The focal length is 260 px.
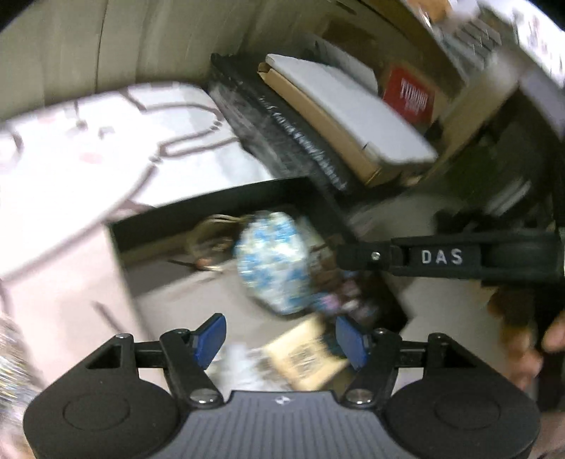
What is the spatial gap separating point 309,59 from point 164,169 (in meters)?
0.429

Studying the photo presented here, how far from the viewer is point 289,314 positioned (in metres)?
0.244

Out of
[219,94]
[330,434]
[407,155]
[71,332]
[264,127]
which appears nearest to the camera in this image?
[330,434]

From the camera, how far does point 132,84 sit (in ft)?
1.020

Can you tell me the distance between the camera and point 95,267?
18.4 cm

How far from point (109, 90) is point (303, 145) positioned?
1.095 feet

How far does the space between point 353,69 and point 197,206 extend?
1.264 ft

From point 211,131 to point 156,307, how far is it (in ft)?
0.844

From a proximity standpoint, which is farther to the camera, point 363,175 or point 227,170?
point 227,170

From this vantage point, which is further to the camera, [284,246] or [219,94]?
[219,94]

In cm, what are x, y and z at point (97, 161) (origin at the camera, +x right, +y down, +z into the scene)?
(-21.1, -11.1, 23.1)

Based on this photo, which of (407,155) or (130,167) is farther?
(407,155)

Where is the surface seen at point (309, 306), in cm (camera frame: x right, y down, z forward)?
(2.5, 4.6, 25.2)

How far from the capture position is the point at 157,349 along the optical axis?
8.9cm

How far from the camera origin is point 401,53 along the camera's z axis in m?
0.556

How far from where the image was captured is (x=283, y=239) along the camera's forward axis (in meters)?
0.243

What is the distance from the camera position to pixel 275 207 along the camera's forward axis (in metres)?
0.273

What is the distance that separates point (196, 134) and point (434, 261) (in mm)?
332

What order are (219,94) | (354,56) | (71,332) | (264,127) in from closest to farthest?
1. (71,332)
2. (264,127)
3. (219,94)
4. (354,56)

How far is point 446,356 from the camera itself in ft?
0.270

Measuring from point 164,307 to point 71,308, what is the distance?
0.272 ft

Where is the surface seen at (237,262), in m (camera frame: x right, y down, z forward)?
(-0.043, 0.003, 0.247)

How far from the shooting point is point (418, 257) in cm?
10.4
